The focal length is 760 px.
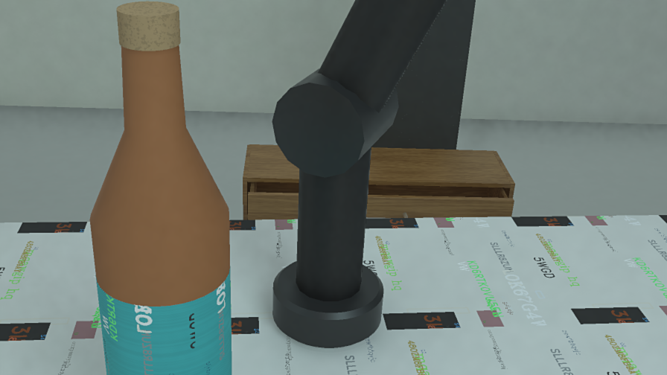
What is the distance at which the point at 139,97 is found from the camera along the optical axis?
38.0cm

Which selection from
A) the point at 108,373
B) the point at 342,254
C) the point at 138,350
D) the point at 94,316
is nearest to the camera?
the point at 138,350

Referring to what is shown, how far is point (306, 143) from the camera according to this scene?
1.802 ft

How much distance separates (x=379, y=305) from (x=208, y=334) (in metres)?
0.224

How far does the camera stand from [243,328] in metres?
0.637

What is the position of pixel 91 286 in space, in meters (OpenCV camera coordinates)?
(-0.216, 0.089, 0.681)

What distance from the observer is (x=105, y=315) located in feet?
1.402

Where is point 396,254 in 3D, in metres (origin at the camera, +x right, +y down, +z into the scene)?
(0.062, 0.067, 0.754)

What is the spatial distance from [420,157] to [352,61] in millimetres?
1268

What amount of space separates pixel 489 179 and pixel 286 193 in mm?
451

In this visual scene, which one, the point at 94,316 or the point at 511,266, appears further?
the point at 511,266

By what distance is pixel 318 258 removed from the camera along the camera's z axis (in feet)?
1.974

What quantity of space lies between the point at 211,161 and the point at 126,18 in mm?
2452

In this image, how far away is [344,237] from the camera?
59.3 centimetres

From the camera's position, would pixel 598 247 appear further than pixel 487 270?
Yes

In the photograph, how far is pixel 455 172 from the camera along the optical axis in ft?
5.618

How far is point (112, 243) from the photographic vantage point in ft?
1.301
